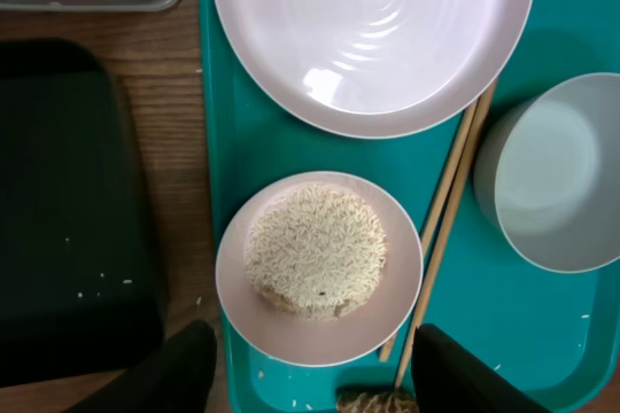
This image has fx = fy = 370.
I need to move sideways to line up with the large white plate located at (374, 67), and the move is 1.5 in to the right.
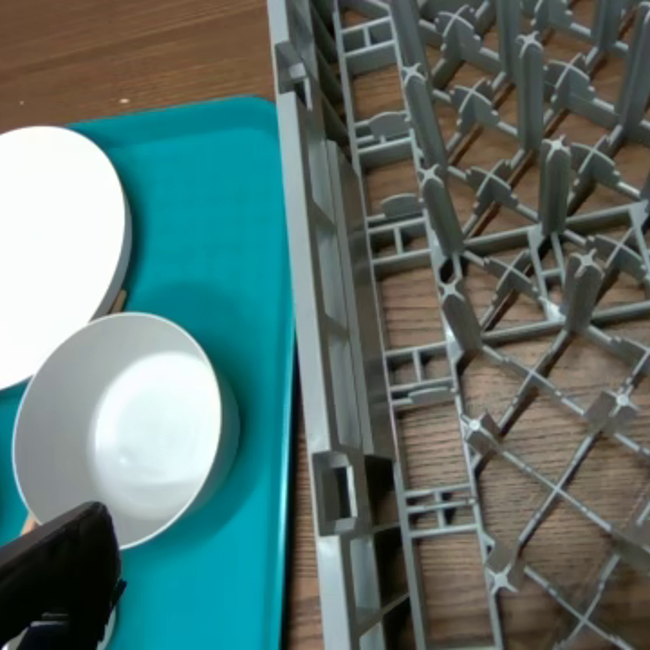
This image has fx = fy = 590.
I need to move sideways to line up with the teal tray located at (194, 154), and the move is 5.3 in to the left.
